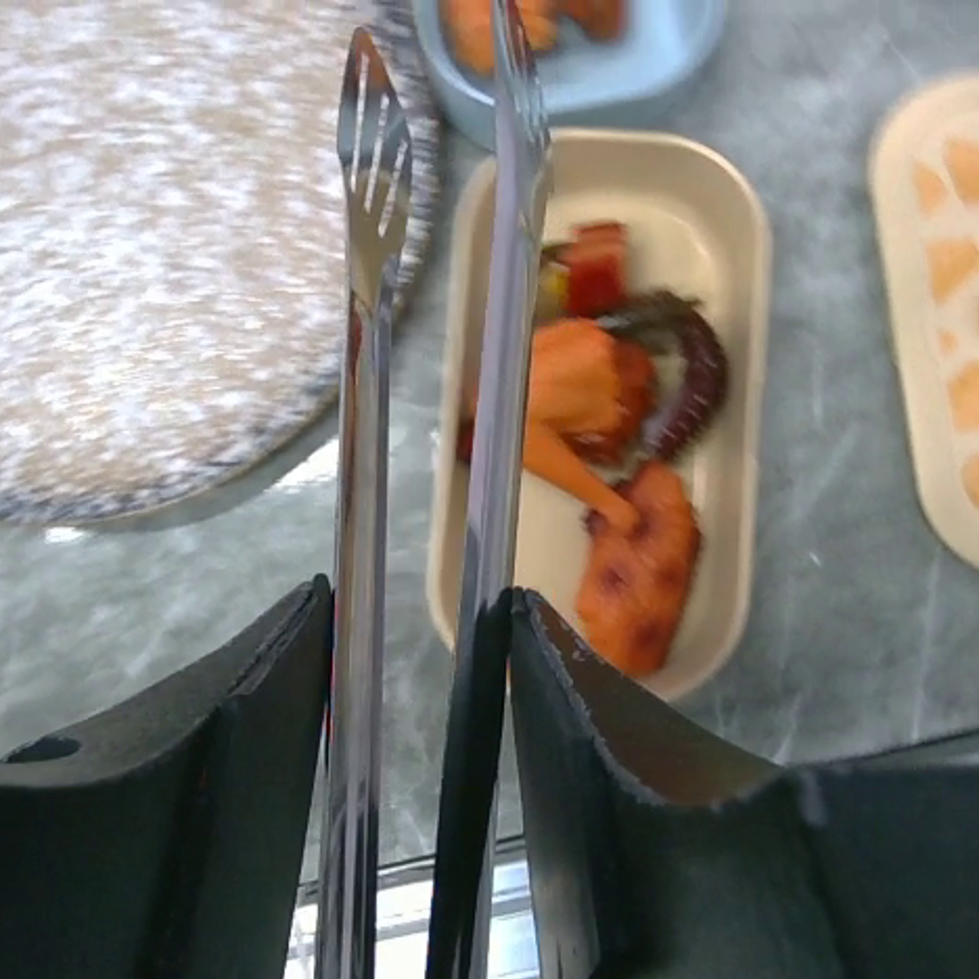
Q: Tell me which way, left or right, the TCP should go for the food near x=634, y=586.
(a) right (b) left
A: a
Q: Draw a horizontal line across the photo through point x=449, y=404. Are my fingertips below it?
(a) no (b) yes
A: b
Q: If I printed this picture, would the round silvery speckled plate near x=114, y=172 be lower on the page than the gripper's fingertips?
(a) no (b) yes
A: a
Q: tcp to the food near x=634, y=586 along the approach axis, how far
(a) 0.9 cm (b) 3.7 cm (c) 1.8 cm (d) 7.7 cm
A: d
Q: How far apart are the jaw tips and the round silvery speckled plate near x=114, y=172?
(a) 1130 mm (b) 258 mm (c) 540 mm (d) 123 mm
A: b
